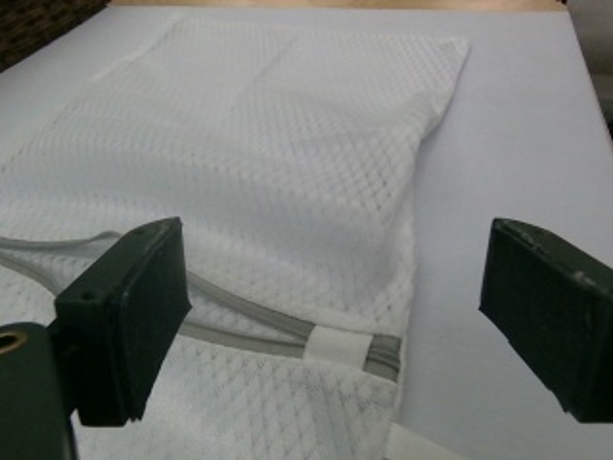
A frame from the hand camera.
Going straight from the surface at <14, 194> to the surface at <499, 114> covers 0.30m.
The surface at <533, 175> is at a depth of 0.23m.
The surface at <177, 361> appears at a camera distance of 0.17m.
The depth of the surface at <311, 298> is 0.18m.
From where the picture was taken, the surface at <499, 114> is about 0.26m away.
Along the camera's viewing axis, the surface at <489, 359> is 0.16m out.
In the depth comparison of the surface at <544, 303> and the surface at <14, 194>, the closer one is the surface at <544, 303>.
